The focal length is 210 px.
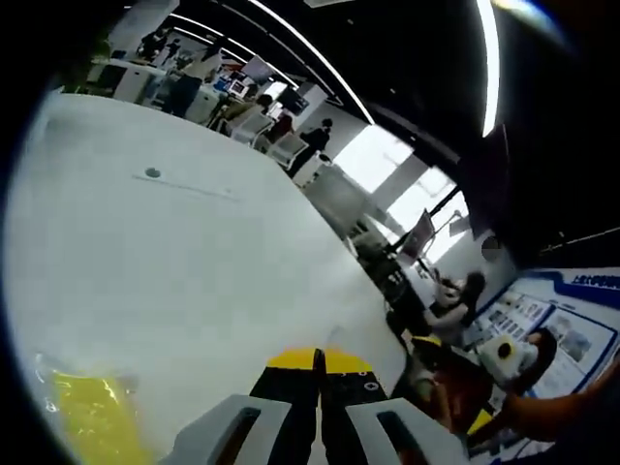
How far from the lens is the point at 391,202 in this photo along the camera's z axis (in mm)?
4338

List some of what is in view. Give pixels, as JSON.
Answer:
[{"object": "yellow square block", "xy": [92, 417]}]

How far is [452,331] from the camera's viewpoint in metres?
1.311

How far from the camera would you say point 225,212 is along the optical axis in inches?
15.64

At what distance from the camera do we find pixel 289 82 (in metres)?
4.774

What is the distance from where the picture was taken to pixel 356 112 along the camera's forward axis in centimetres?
475.5

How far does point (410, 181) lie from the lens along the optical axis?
4140mm

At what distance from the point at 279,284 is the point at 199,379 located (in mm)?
231

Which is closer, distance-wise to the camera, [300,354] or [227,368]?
[300,354]

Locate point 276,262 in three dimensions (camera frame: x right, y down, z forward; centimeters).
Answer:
(-9.0, 1.8, 41.1)

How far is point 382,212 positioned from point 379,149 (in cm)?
170.3

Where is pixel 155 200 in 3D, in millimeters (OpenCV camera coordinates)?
(-289, -93, 262)

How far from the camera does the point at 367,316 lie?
0.522m

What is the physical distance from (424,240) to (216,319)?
0.934 m

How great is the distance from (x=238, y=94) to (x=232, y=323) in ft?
10.809

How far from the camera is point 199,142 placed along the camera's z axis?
528mm

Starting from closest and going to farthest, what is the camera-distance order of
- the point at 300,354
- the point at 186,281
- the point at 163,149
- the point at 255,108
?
the point at 300,354 < the point at 186,281 < the point at 163,149 < the point at 255,108

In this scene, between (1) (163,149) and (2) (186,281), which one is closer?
(2) (186,281)
